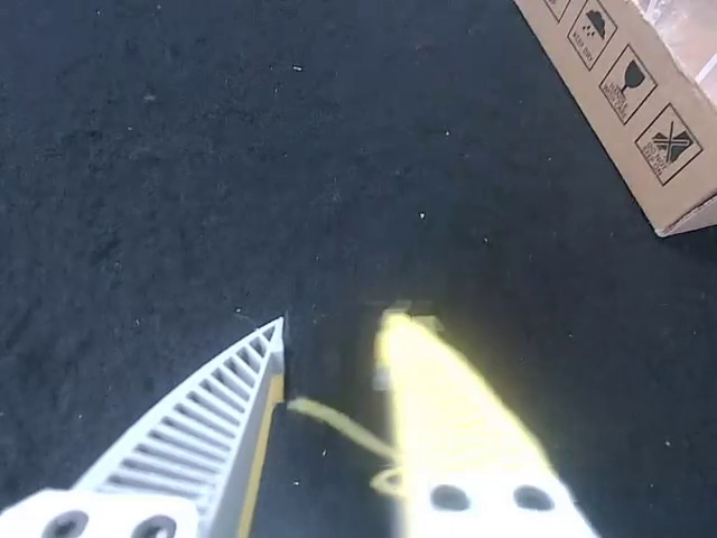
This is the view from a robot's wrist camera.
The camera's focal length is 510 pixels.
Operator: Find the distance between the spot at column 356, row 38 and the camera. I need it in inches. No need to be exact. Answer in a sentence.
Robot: The distance between the lens and the spot at column 356, row 38 is 10 inches.
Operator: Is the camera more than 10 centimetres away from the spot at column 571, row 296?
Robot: yep
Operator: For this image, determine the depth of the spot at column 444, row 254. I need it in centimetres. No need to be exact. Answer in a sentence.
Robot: The spot at column 444, row 254 lies at roughly 20 centimetres from the camera.
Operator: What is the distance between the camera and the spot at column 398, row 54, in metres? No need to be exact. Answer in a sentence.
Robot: From where the picture was taken, the spot at column 398, row 54 is about 0.26 metres away.
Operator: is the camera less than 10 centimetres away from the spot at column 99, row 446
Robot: nope
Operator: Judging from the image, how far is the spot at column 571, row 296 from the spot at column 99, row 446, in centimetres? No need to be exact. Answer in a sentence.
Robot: Going straight from the spot at column 571, row 296 to the spot at column 99, row 446 covers 18 centimetres.
